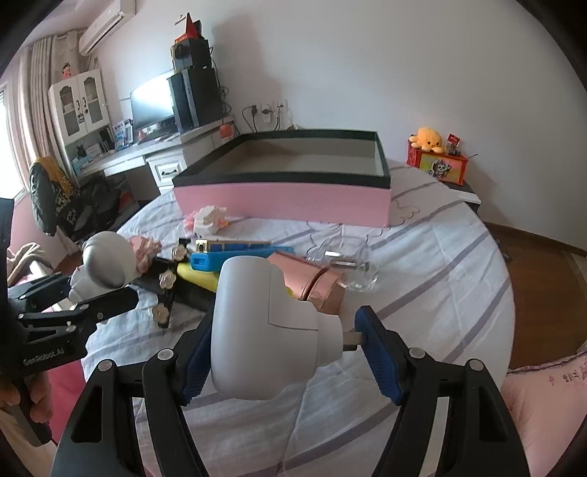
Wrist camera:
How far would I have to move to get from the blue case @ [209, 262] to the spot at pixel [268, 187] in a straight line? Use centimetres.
13.0 cm

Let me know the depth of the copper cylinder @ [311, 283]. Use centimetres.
13.7 cm

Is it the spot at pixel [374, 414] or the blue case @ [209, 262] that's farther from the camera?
the blue case @ [209, 262]

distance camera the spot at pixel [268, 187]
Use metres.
0.239 m

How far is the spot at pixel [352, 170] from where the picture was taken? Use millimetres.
349 mm

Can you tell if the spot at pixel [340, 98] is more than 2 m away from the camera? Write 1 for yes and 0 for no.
0

